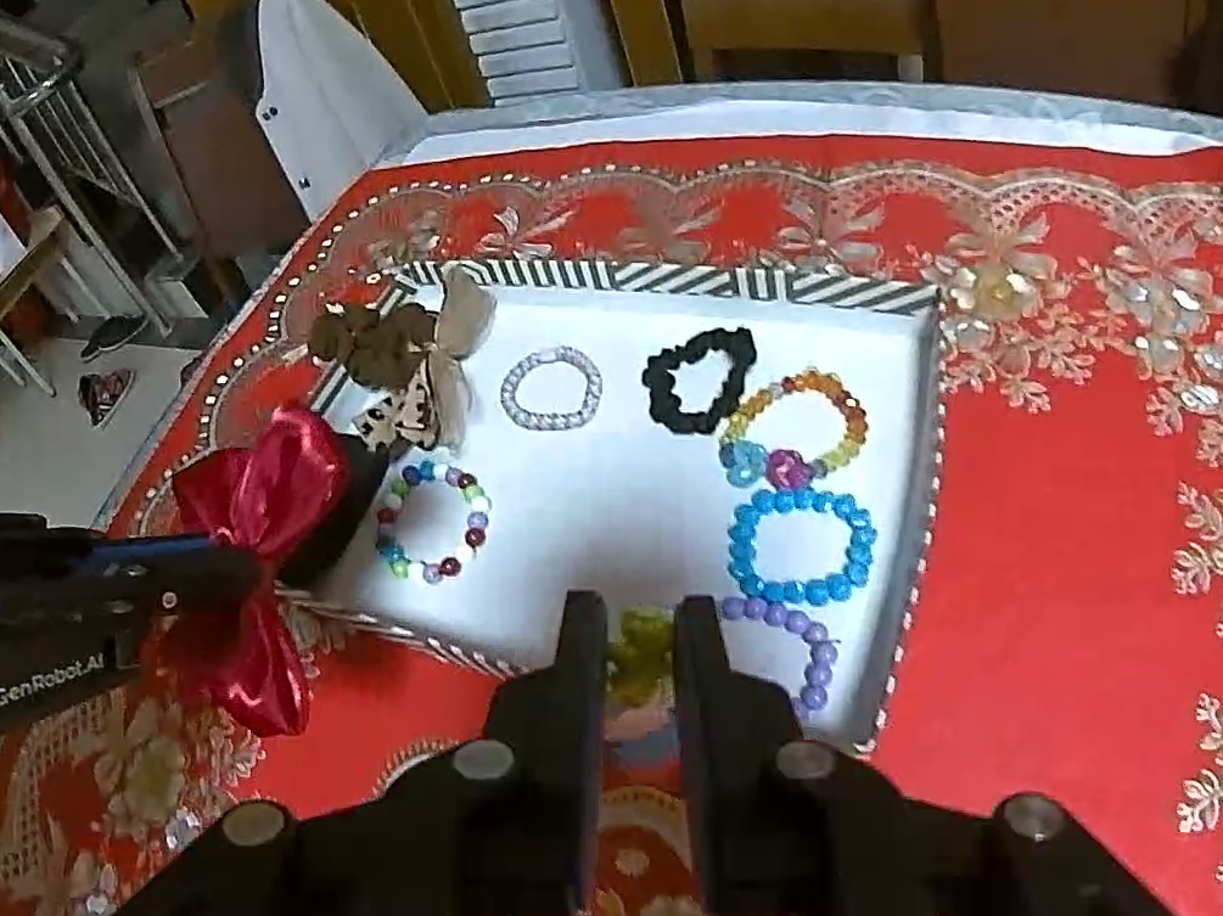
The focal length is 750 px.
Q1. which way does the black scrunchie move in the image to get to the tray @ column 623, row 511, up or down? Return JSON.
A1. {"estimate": "down"}

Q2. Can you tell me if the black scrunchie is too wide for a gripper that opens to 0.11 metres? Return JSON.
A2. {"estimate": false}

